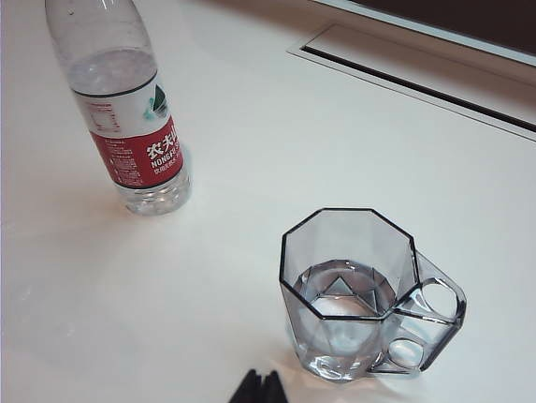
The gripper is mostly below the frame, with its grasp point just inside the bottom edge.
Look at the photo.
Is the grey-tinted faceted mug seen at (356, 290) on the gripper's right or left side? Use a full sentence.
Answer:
Relative to the end effector, the grey-tinted faceted mug seen at (356, 290) falls on the right.
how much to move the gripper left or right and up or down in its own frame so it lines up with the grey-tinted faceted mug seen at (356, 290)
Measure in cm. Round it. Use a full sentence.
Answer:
To center the grey-tinted faceted mug seen at (356, 290) on the tool axis, the gripper moves 4cm right and 12cm down.
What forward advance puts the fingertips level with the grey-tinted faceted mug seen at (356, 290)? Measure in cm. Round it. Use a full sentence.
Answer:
The approach depth from the fingertips to the grey-tinted faceted mug seen at (356, 290) is about 18cm.
